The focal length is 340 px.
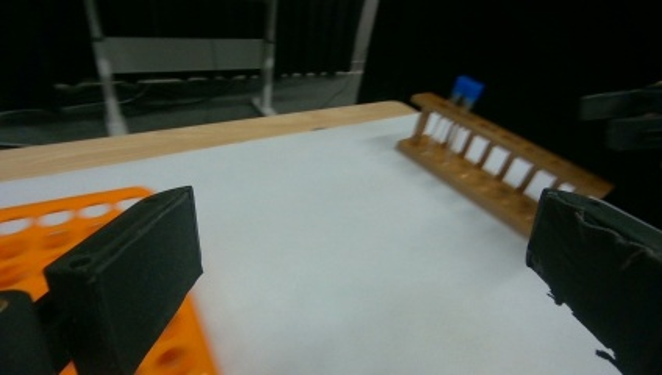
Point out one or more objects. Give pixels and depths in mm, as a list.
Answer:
- orange rack [49,235]: 218 mm

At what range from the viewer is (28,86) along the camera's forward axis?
4.361 feet

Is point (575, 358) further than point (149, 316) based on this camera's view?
Yes

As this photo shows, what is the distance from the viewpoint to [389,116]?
2.147 feet

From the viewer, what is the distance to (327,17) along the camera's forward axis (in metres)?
2.36

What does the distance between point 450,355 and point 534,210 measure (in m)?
0.24

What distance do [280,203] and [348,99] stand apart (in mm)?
2080

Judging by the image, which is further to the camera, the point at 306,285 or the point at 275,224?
the point at 275,224

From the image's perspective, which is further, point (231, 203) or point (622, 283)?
point (231, 203)

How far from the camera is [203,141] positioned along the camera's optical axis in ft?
1.53

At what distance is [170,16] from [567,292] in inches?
79.20

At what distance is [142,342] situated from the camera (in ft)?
0.22

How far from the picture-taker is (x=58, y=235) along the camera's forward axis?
21.9 cm

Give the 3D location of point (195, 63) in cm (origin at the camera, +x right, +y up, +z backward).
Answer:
(-66.1, 61.1, -165.2)

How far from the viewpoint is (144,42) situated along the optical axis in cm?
146.2

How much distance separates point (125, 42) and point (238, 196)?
1457 millimetres

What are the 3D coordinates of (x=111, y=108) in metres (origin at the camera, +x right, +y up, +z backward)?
(-0.973, 0.353, -1.492)

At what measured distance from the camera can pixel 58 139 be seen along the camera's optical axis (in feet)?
4.66
